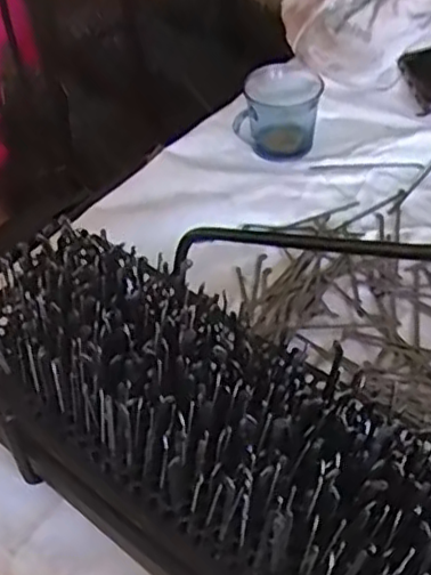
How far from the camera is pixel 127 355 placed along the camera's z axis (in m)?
0.40

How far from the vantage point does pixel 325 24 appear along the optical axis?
0.85m

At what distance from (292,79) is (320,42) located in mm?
137

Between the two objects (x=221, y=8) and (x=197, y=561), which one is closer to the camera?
(x=197, y=561)

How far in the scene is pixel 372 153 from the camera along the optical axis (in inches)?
29.29

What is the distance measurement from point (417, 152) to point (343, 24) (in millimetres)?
191

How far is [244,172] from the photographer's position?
2.399 feet

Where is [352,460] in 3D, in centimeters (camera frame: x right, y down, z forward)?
(6.6, 8.4, 34.0)

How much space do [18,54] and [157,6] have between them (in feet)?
0.89

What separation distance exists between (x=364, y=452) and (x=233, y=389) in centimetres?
7.6

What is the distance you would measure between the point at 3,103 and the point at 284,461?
1.25m

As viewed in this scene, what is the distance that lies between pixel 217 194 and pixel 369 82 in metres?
0.26

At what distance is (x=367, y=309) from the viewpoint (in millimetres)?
590

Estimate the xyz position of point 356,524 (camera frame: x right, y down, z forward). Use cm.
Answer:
(6.5, 10.9, 32.2)

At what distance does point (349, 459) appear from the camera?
1.115 feet

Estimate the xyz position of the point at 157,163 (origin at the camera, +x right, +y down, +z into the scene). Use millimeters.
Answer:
(-58, -123, 743)

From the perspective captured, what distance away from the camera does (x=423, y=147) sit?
2.440 ft

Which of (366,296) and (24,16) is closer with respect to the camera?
(366,296)

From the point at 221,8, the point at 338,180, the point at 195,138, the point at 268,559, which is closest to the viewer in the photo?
the point at 268,559

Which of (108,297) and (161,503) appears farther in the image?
(108,297)

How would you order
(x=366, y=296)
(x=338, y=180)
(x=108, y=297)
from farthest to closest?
(x=338, y=180)
(x=366, y=296)
(x=108, y=297)

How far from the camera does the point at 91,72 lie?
131.1cm

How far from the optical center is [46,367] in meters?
0.41
